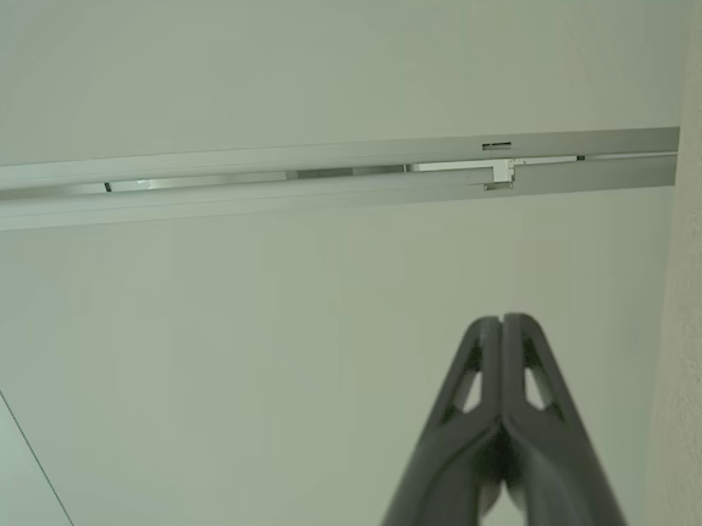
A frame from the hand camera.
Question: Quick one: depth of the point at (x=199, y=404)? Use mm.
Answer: 842 millimeters

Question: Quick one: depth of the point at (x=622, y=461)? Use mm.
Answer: 813 millimeters

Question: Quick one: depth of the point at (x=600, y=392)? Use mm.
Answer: 768 millimeters

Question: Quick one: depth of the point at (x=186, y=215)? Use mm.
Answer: 728 millimeters

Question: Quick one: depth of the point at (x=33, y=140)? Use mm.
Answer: 711 millimeters

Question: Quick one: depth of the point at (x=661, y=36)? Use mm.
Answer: 585 millimeters

